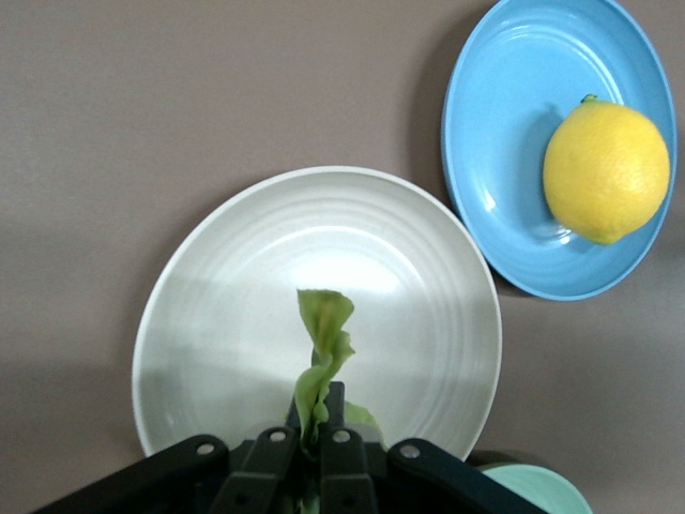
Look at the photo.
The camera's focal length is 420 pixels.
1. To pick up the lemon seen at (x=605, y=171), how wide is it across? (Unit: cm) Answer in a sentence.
A gripper closing on the lemon seen at (x=605, y=171) needs an opening of about 7.2cm.
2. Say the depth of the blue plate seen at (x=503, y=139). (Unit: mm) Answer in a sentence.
The range from the camera to the blue plate seen at (x=503, y=139) is 262mm.
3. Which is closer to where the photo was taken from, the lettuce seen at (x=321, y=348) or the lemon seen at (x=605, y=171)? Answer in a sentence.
Depth-wise, of the lettuce seen at (x=321, y=348) and the lemon seen at (x=605, y=171), the nearer is the lettuce.
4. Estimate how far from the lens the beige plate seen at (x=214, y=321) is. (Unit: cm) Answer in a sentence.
The beige plate seen at (x=214, y=321) lies at roughly 20.2cm from the camera.
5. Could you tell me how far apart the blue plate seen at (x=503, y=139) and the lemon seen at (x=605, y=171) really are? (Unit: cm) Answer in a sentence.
The actual distance between the blue plate seen at (x=503, y=139) and the lemon seen at (x=605, y=171) is close to 6.1cm.
